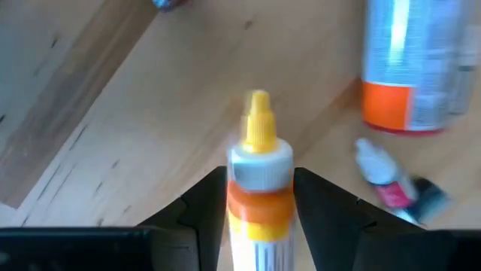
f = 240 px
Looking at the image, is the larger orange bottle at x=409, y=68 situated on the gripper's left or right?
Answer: right
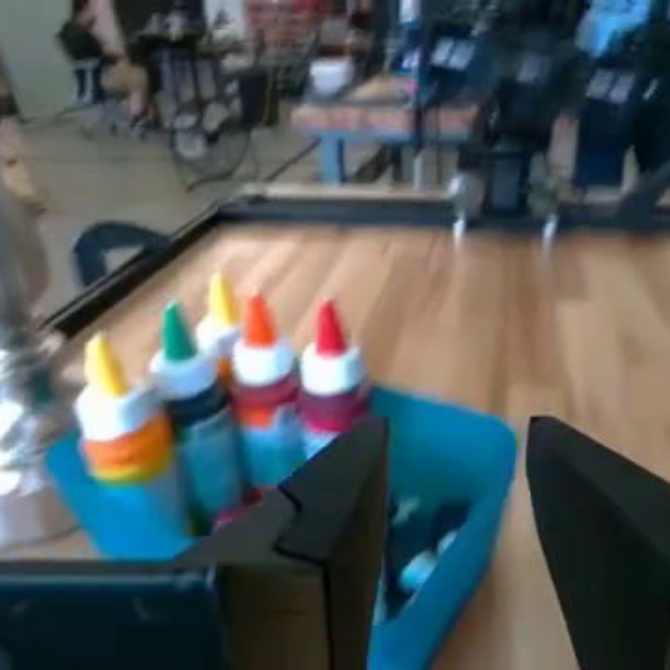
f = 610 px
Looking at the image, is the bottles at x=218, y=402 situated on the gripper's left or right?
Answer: left
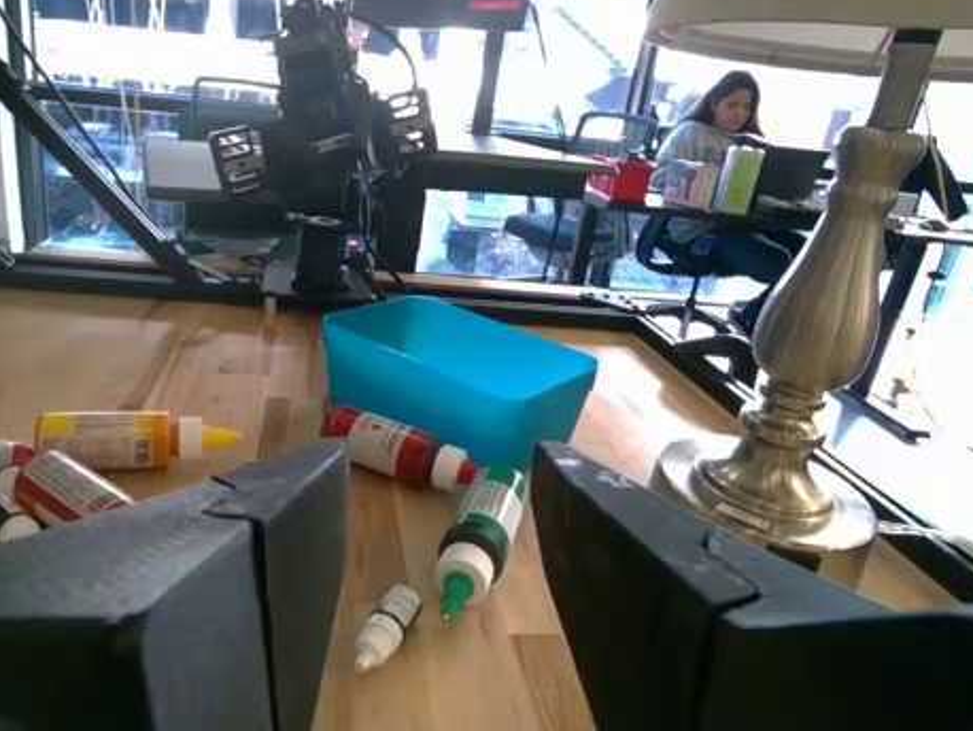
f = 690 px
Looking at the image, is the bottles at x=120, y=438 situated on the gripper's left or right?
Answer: left
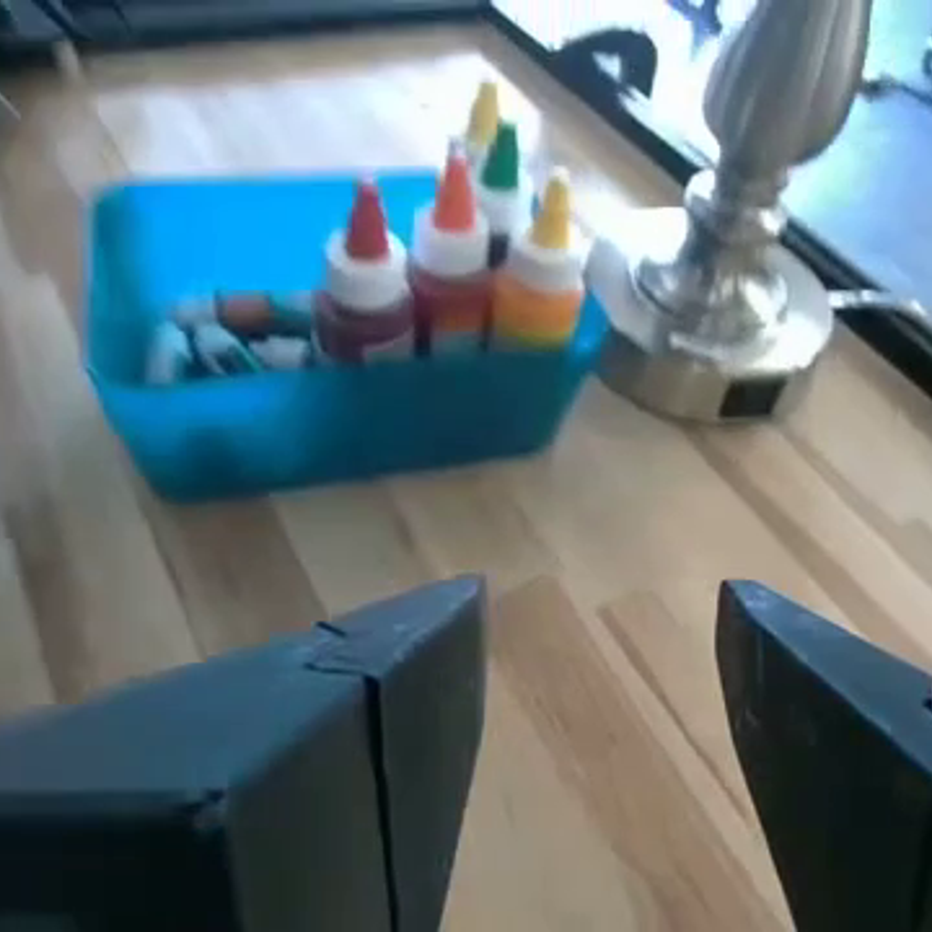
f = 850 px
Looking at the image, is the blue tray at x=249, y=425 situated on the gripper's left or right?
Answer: left
